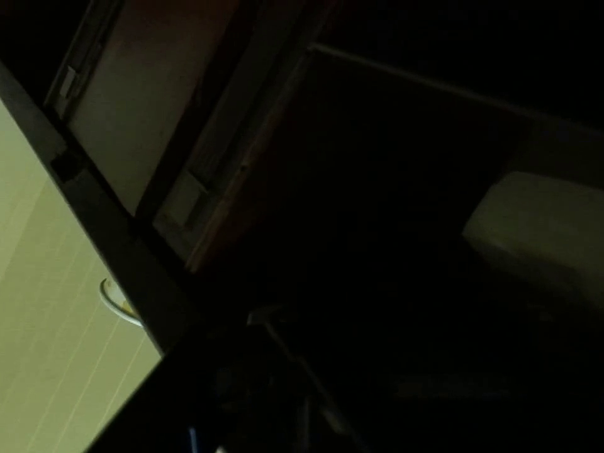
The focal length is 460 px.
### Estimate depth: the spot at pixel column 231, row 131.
7.0 in

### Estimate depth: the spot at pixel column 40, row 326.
37.4 in

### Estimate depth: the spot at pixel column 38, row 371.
35.7 in

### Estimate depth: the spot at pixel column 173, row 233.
7.3 in

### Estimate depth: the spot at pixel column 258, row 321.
4.8 in

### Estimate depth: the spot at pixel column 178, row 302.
6.4 in

